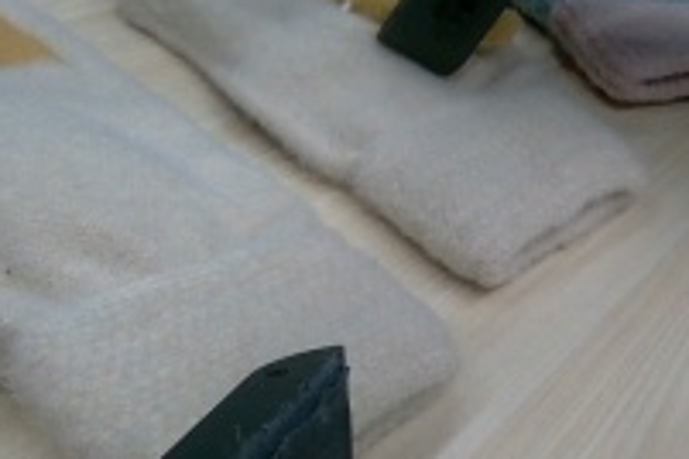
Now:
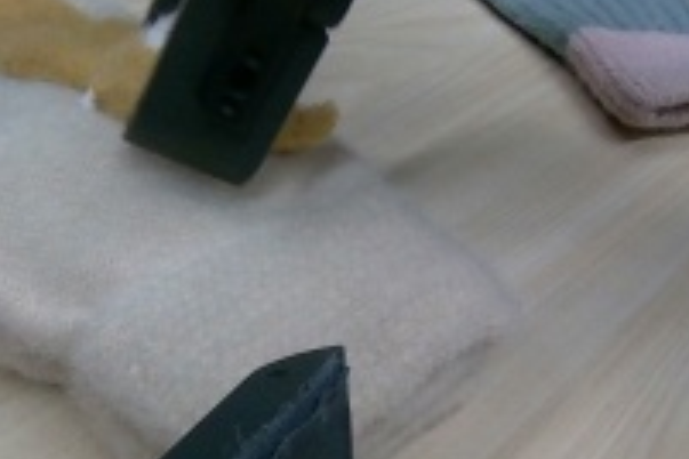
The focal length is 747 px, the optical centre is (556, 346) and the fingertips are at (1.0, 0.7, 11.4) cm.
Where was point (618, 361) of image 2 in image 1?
[607, 350]
